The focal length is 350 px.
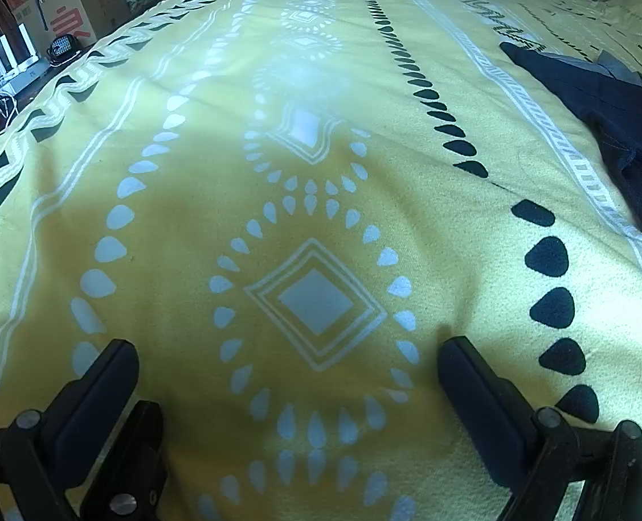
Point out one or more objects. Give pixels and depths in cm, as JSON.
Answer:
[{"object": "bed", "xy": [188, 159], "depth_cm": 18.3}]

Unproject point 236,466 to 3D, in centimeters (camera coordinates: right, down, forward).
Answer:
(-2.4, 6.3, 9.1)

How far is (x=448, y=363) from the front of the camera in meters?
0.100

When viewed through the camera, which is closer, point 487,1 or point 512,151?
point 512,151

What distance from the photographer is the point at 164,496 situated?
0.275 feet

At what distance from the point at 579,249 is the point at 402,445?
0.367 ft

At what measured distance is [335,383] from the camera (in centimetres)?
10.5

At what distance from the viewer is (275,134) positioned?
193 millimetres

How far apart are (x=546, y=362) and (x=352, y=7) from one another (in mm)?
490

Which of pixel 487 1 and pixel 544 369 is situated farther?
pixel 487 1

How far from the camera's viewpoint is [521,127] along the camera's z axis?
18.8 cm

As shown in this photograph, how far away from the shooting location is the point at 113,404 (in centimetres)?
8.2

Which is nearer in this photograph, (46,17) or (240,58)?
(240,58)

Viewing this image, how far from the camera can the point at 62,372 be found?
0.107 meters

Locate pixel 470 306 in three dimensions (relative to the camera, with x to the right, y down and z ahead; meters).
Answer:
(0.054, 0.017, 0.118)

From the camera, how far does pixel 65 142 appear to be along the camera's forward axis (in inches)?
7.20

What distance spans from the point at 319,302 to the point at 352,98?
162 millimetres

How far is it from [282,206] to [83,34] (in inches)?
54.20
